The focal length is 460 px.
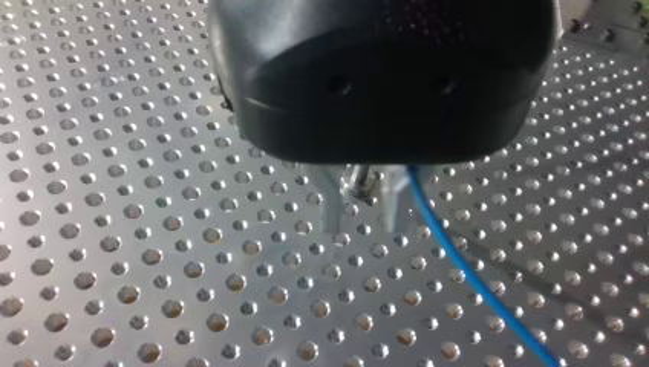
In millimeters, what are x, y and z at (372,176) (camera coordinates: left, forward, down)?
(-24, 262, -12)

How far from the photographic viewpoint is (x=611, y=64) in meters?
0.380

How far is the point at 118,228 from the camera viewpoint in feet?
0.719

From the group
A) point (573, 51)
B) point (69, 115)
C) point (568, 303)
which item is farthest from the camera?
point (573, 51)

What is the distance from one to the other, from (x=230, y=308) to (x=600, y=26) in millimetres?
404

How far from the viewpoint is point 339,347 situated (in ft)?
0.656

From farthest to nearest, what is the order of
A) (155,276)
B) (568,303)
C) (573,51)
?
(573,51), (568,303), (155,276)

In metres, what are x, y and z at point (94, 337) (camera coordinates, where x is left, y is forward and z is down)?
(0.095, 0.188, 0.056)

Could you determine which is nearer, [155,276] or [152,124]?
[155,276]

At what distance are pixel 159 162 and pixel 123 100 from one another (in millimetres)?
55

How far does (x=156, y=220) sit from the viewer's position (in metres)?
0.225

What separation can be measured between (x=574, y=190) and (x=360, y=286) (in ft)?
0.507

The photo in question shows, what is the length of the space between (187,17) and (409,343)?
26.8 centimetres

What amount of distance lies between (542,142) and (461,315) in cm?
14.8

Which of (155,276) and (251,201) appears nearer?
(155,276)

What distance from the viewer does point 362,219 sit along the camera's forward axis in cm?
24.5

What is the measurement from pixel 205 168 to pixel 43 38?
150 mm

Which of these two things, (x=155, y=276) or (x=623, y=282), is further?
(x=623, y=282)

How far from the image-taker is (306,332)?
0.202 meters

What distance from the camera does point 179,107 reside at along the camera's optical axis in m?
0.275

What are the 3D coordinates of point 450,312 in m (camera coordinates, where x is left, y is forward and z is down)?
(-0.057, 0.220, 0.054)

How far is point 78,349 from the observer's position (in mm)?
184

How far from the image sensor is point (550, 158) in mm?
297
